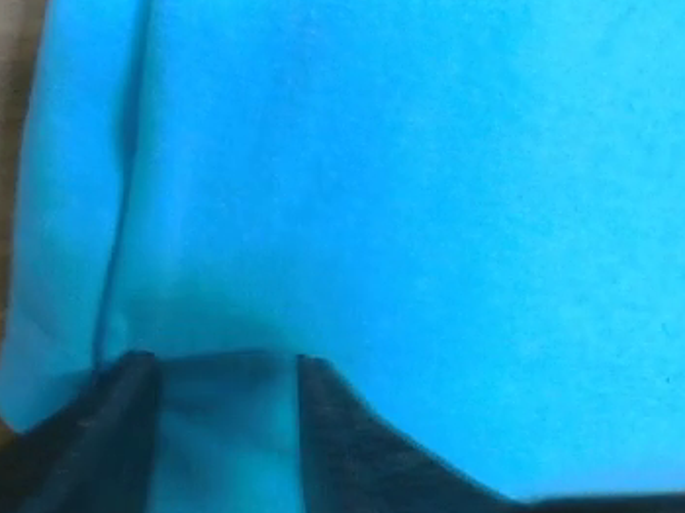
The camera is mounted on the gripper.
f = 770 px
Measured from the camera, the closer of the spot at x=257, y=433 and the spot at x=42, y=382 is the spot at x=42, y=382.
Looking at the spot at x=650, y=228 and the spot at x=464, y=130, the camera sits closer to the spot at x=464, y=130.
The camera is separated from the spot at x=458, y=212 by seventeen centimetres.
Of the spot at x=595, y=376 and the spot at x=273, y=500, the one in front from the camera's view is the spot at x=273, y=500.
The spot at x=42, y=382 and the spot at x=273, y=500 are six centimetres apart.
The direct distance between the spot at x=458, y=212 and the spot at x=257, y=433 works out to six centimetres.
